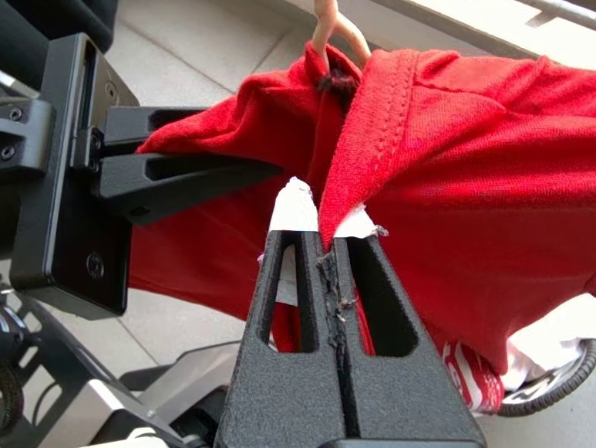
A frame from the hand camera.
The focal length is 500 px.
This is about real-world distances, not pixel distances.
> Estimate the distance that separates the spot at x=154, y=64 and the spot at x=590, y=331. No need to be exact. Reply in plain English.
Taking depth into account, the spot at x=154, y=64 and the spot at x=590, y=331 are 48 inches apart.
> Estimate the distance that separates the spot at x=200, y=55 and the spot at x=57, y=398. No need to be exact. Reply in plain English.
Taking depth into account, the spot at x=200, y=55 and the spot at x=57, y=398 are 39 inches apart.
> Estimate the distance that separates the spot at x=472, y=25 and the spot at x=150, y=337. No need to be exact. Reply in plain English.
Taking depth into account, the spot at x=472, y=25 and the spot at x=150, y=337 are 34 inches apart.
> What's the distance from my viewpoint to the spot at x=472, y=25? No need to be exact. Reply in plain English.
From where the picture was taken, the spot at x=472, y=25 is about 31 inches away.
